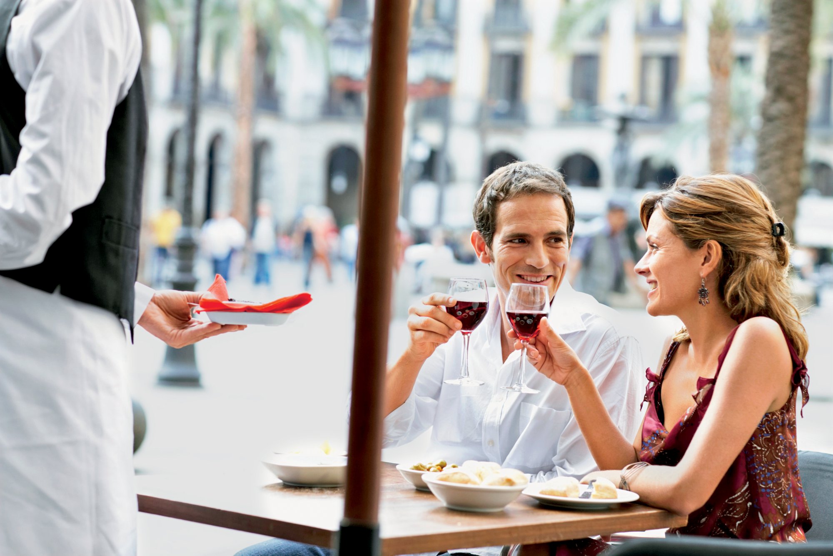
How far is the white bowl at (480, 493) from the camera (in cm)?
207.2
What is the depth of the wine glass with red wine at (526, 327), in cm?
245.9
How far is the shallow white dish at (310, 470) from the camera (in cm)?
234.2
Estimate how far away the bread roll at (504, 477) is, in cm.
210.5
